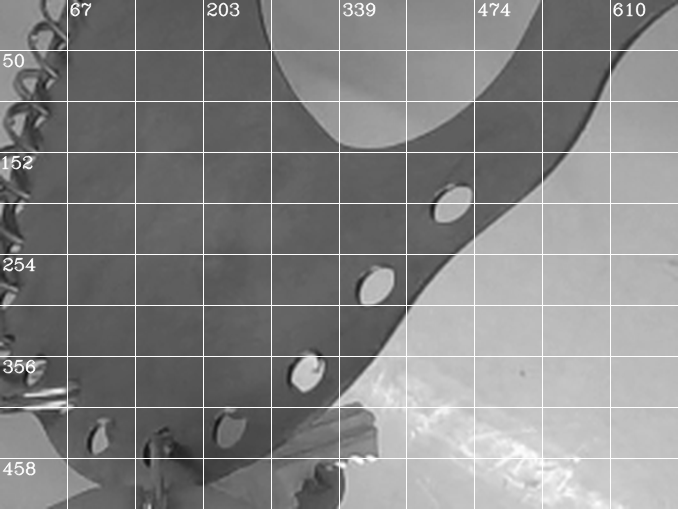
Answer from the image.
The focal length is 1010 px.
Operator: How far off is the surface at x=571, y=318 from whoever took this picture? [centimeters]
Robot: 21.7
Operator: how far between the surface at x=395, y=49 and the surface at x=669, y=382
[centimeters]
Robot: 8.5
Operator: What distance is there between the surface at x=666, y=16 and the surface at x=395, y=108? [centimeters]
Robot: 5.3
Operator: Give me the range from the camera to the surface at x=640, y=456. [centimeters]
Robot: 22.0
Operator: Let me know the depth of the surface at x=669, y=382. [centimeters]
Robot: 21.4
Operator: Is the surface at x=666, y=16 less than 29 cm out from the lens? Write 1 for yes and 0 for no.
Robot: 1
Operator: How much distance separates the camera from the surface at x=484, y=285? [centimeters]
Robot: 22.0
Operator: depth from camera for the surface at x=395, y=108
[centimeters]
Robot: 21.5
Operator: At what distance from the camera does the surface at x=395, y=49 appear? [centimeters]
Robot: 21.3
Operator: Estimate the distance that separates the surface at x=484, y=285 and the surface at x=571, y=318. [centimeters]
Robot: 1.8
